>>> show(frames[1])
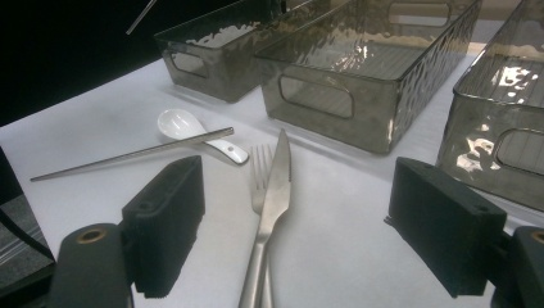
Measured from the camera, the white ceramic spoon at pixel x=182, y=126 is 336 millimeters away.
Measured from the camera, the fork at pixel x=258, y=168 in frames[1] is 272 millimeters away.
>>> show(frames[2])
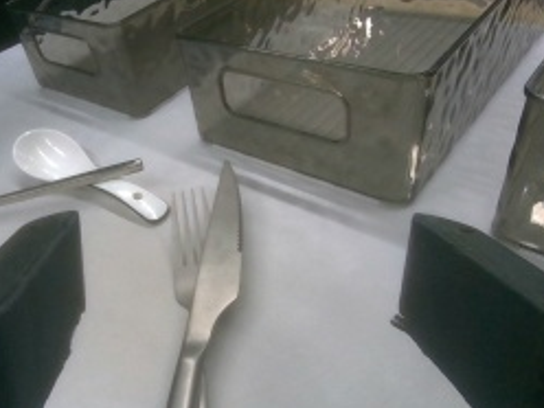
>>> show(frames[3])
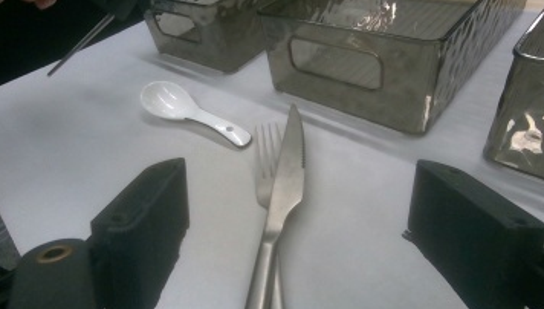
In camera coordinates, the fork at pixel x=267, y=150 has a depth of 266 millimeters.
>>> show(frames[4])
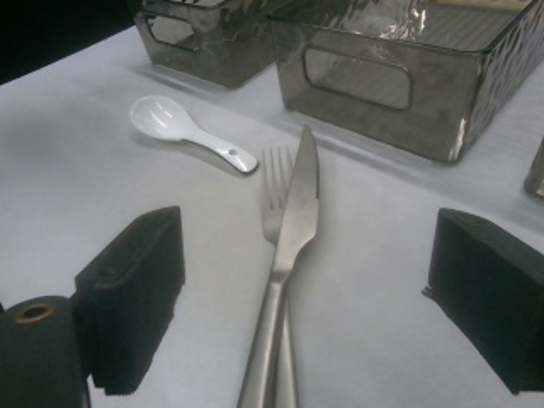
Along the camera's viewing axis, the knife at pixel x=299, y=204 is 215 millimeters out.
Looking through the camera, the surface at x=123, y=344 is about 66 millimeters away.
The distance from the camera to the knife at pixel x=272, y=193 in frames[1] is 224 millimeters.
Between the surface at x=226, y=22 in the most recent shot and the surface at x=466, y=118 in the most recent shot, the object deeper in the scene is the surface at x=226, y=22 in the most recent shot.
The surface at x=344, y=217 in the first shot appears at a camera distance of 215 millimeters.
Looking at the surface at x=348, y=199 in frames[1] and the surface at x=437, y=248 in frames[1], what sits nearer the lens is the surface at x=437, y=248 in frames[1].
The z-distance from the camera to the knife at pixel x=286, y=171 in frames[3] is 223 millimeters.
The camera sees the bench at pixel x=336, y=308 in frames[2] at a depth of 221 millimeters.
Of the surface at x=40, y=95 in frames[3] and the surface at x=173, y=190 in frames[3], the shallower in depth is the surface at x=173, y=190 in frames[3].
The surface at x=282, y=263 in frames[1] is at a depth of 194 millimeters.
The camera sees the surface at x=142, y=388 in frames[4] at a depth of 172 millimeters.
